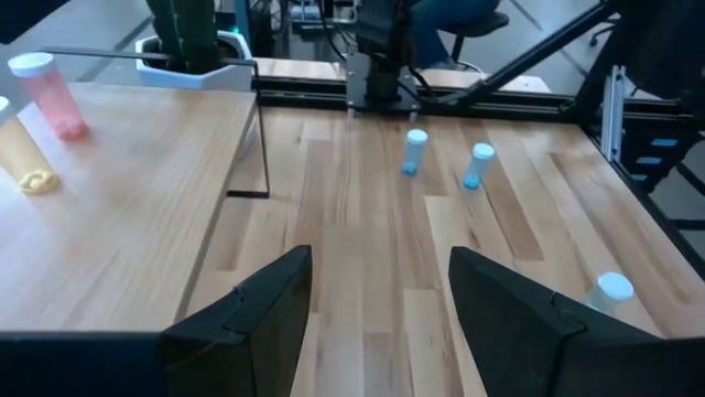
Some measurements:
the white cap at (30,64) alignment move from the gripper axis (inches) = 9.6 left / 2.4 up
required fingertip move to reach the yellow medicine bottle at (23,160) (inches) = 9.1 left / 0.0 up / 5.2 forward
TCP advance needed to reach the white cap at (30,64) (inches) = 6.8
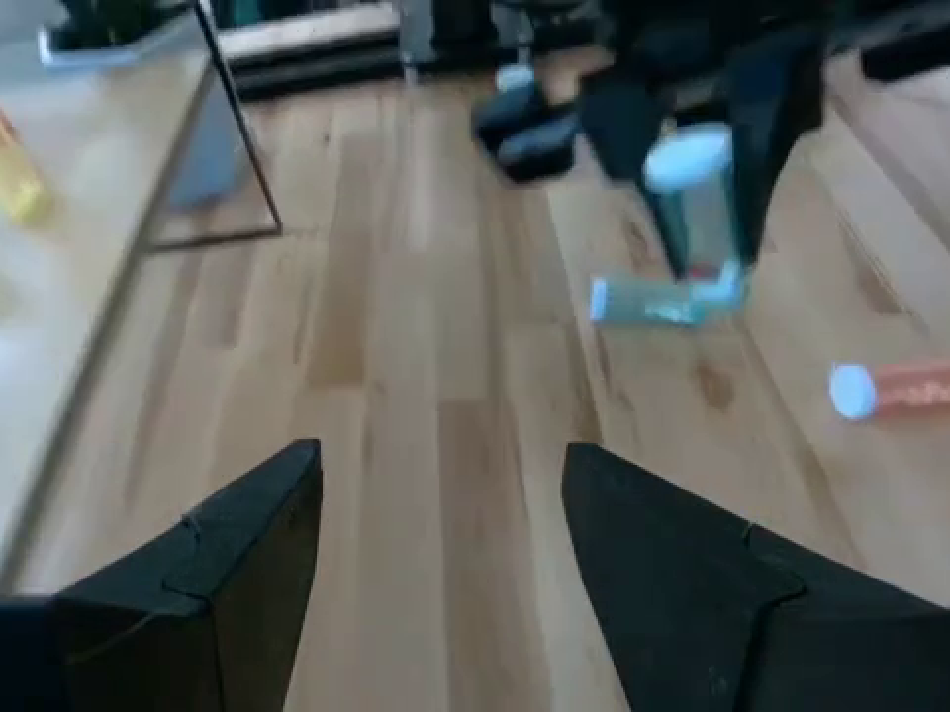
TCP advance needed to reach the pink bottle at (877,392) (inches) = 7.5
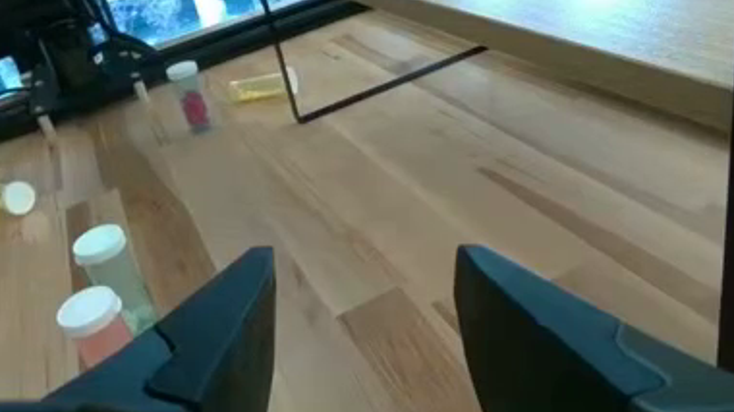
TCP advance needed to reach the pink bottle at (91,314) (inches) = 5.3
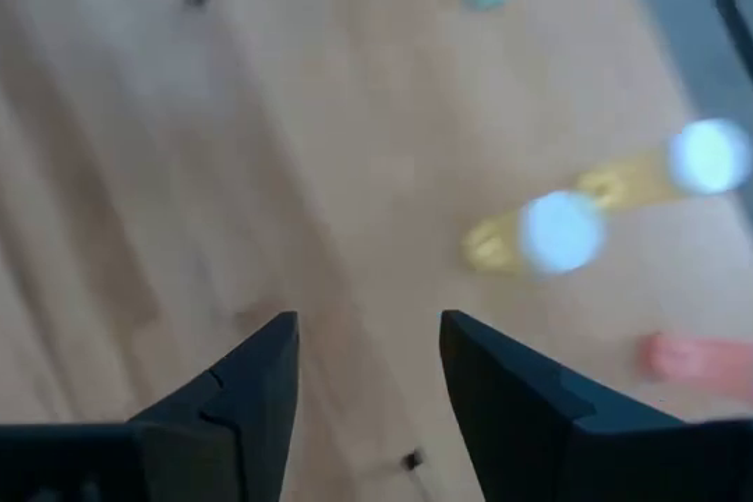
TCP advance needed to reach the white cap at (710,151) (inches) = 2.6
